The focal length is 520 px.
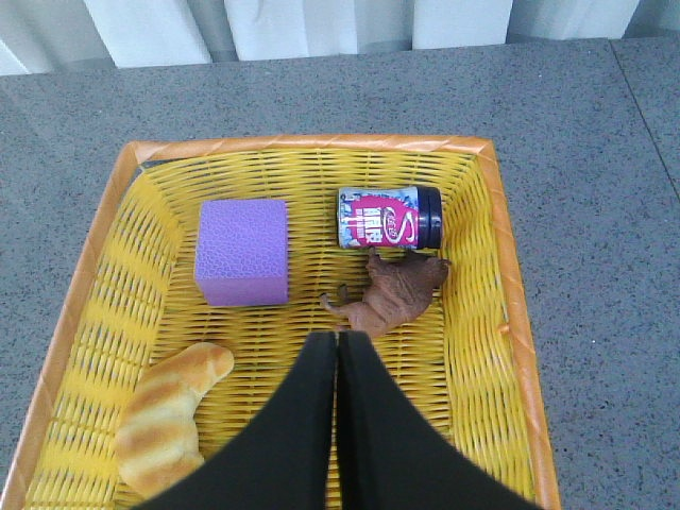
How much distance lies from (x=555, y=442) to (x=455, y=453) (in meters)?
0.327

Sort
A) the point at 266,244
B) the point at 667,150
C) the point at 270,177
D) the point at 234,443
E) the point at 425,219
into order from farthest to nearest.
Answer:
the point at 667,150 > the point at 270,177 > the point at 425,219 > the point at 266,244 > the point at 234,443

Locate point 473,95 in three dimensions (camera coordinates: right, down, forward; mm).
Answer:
(133, -143, 511)

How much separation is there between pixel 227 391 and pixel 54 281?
0.178 metres

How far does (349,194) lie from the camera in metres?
0.394

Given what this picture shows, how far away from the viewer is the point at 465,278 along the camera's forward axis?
377 mm

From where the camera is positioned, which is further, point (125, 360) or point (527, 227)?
point (527, 227)

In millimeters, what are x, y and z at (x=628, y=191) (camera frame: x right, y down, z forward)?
(248, -43, 448)

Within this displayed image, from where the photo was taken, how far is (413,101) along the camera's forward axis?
0.510 meters

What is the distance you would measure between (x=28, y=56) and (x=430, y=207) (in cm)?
45.3

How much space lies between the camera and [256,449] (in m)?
0.069

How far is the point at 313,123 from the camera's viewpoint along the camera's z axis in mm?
502

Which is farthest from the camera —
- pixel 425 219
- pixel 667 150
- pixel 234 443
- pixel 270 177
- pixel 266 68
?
pixel 266 68

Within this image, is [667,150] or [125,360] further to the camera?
[667,150]

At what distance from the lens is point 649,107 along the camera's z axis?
0.493 metres

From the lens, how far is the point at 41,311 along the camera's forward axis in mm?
414

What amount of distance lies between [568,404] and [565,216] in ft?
0.511

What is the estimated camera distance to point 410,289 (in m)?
0.373

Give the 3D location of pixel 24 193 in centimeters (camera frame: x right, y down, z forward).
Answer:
(-27.7, -4.3, 47.0)

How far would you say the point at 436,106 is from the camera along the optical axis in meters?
0.506

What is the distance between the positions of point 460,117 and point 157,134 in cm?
28.9

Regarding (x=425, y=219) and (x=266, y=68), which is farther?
(x=266, y=68)

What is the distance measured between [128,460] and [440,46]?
1.531 ft
